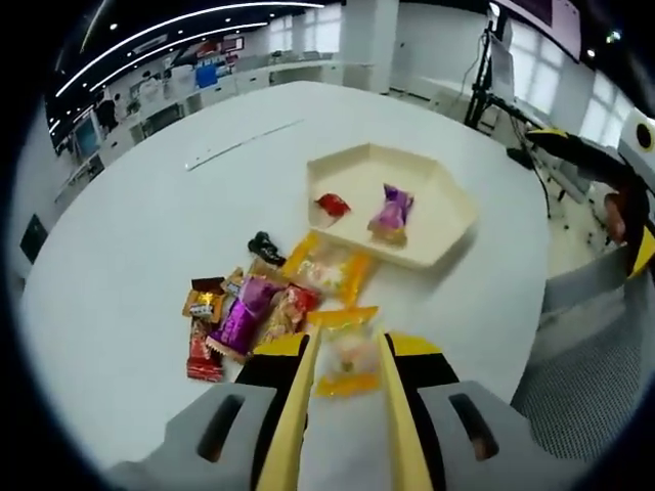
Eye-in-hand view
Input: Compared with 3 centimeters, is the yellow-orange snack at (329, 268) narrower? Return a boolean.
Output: False
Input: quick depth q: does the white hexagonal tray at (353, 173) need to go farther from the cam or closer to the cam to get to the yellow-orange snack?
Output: Closer.
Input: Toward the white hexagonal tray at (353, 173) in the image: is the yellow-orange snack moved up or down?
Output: Up.
